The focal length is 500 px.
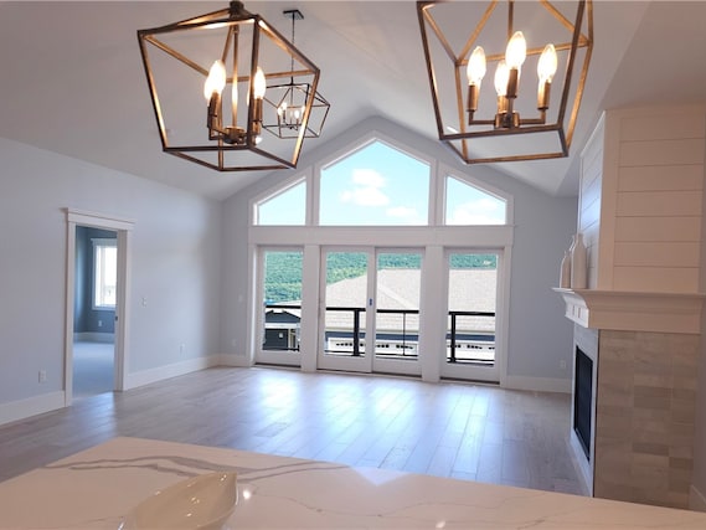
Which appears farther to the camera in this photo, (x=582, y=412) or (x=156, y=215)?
(x=156, y=215)

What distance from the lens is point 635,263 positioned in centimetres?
316

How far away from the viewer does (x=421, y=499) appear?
44.0 inches

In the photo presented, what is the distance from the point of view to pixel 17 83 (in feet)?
13.1

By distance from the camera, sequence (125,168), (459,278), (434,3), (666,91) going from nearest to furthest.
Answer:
(434,3)
(666,91)
(125,168)
(459,278)

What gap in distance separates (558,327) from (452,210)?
2.06 m

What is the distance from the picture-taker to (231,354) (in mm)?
7723

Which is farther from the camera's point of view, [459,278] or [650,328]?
[459,278]

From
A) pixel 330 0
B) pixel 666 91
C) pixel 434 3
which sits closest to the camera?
pixel 434 3

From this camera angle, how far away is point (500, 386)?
21.5 ft

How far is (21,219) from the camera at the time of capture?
4656 mm

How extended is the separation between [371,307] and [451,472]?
3747 millimetres

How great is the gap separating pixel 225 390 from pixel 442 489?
5.24m

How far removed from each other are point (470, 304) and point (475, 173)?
1.79 metres

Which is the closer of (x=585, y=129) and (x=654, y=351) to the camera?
(x=654, y=351)

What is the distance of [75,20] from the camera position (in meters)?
3.51

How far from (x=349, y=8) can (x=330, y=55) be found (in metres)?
1.74

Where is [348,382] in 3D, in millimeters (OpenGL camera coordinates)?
(-65, -1553, -6614)

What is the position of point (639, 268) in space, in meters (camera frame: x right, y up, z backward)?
(1.81, -0.02, -3.15)

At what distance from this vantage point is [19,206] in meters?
4.63

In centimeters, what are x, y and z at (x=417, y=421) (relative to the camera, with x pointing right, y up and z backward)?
(63, -152, -488)

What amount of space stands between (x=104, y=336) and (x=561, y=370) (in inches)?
326

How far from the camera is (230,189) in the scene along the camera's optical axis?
296 inches
